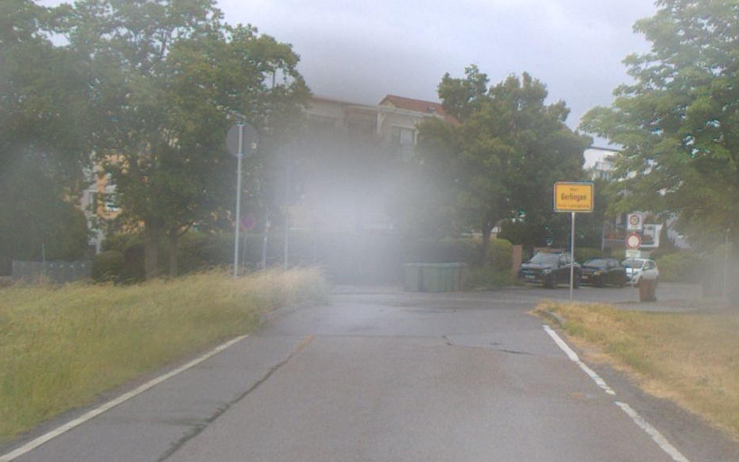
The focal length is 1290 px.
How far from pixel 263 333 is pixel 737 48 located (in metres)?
17.0

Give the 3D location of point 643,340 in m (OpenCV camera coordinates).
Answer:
(3.75, 1.43, 17.37)

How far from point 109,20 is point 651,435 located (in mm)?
32144

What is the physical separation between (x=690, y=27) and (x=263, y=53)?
12657mm

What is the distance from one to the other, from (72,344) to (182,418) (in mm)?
3304

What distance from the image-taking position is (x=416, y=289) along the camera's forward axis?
50.4 meters

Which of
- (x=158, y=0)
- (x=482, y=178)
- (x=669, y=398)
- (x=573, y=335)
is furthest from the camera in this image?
(x=482, y=178)

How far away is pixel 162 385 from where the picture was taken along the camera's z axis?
13052mm

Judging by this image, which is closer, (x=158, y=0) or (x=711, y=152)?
(x=711, y=152)

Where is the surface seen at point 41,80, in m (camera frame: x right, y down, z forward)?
(-9.35, -4.09, 37.94)

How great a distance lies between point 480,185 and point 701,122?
73.2 feet

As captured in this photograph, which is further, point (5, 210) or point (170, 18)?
point (5, 210)

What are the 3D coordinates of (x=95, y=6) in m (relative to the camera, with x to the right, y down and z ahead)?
(-8.23, -6.47, 39.92)

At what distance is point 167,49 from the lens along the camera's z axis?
38504 mm

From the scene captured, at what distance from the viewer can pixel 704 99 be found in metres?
28.6

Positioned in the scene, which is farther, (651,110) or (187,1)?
(187,1)

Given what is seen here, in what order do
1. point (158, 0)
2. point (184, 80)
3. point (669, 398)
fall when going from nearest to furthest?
point (669, 398)
point (184, 80)
point (158, 0)

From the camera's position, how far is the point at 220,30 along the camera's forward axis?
3907 cm

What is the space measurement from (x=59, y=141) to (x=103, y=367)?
97.7 ft

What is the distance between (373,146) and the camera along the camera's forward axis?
63.7 meters

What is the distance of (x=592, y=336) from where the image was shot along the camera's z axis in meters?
18.9

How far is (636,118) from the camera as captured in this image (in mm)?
30633

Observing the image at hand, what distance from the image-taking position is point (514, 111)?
179ft
